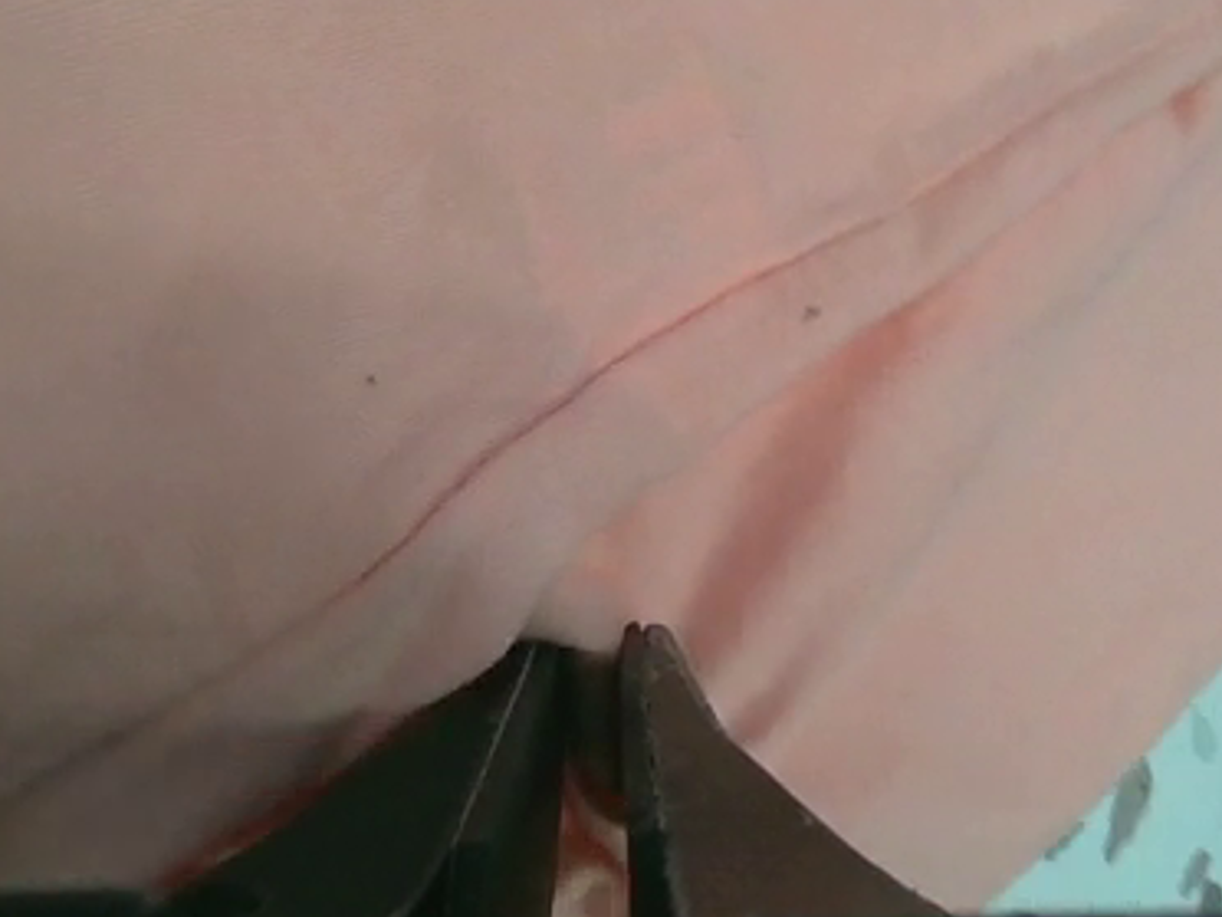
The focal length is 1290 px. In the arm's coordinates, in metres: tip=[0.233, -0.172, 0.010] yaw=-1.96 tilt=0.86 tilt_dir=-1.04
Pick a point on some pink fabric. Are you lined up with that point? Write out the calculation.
Pink fabric: pixel (297, 172)
Where the gripper would land if lowered straight down: (580, 645)
Gap right in the image ≈ -0.031 m
Gap up in the image ≈ 0.053 m
Image right, in the arm's axes = (cos(yaw), sin(yaw)) = (cos(-1.96), sin(-1.96)) = (-0.379, -0.925)
Image up, in the arm's axes = (-sin(yaw), cos(yaw)) = (0.925, -0.379)
Move = gap right * image right + gap up * image up = -0.031 * (-0.379, -0.925) + 0.053 * (0.925, -0.379) = (0.061, 0.009) m
Goal = tip + move = (0.233, -0.172) + (0.061, 0.009) = (0.294, -0.163) m
Distance to move = sqrt(0.061^2 + 0.009^2) = 0.062 m
Lined up (within 0.02 m)? 0.062 >= 0.02, so no
